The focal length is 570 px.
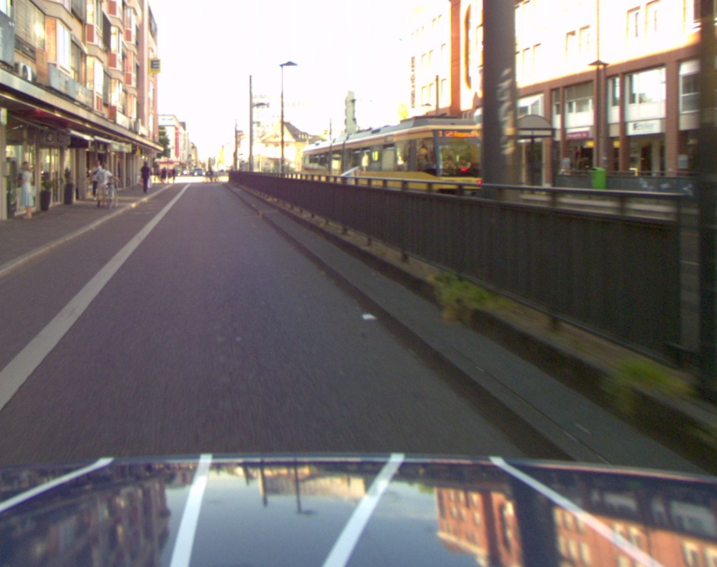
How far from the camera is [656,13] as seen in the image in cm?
3117

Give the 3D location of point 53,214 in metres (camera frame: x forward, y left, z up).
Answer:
(16.21, 9.60, 1.94)

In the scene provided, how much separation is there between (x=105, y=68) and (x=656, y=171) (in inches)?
1222

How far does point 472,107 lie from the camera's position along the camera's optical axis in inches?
2025

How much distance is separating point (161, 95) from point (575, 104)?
36.9 meters

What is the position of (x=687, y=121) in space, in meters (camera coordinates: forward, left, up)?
(29.38, -14.24, 7.53)

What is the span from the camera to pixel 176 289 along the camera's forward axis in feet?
24.5

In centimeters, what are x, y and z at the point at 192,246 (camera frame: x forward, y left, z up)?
(1125, 339, 67)

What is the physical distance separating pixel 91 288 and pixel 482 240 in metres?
5.12

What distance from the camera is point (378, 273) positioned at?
741 centimetres

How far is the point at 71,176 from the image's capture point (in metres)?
19.5

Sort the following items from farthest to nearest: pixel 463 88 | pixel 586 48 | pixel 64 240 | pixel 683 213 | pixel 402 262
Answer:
pixel 463 88, pixel 586 48, pixel 683 213, pixel 64 240, pixel 402 262

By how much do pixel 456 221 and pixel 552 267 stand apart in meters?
1.52

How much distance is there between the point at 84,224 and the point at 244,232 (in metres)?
4.83

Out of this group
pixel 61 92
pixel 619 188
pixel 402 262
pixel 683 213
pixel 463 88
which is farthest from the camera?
pixel 463 88

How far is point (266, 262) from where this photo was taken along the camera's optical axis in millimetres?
9590

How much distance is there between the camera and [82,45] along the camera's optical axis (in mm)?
19943

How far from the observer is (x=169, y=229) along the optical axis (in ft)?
46.7

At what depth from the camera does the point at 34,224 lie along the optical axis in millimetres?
13526

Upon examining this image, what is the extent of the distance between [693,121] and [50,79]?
27612 mm

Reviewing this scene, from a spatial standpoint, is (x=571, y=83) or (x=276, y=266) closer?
(x=276, y=266)

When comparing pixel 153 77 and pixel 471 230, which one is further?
pixel 153 77

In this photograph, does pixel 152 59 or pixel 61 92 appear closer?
pixel 61 92
